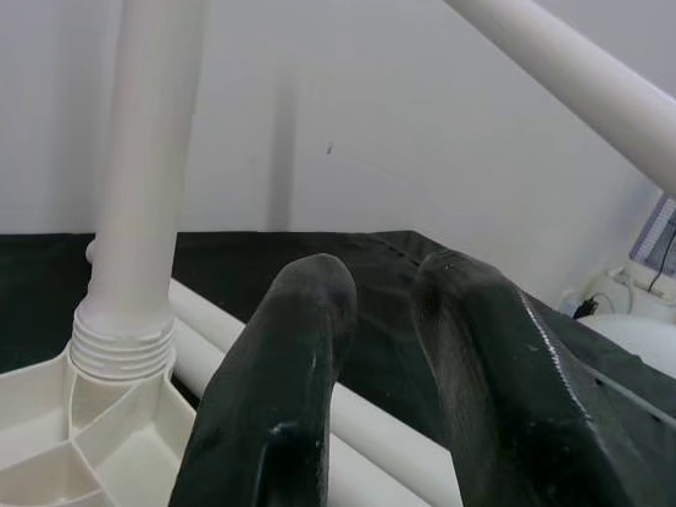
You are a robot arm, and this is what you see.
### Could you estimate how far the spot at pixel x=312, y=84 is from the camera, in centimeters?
48.2 cm

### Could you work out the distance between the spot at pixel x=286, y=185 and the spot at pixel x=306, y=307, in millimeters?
447 mm

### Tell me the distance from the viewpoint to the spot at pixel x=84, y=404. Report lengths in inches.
9.1 in

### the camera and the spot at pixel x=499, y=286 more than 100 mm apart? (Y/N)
N

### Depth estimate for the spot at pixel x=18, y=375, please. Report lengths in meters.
0.223 m

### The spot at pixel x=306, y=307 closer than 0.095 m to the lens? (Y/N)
Y

